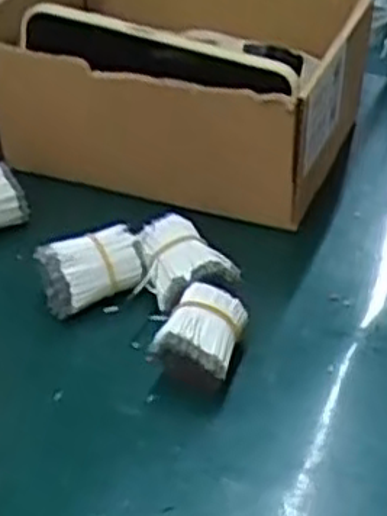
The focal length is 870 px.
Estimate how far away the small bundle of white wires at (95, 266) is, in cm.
45.9
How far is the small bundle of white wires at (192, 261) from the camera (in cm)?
46.4
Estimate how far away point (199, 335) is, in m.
0.407
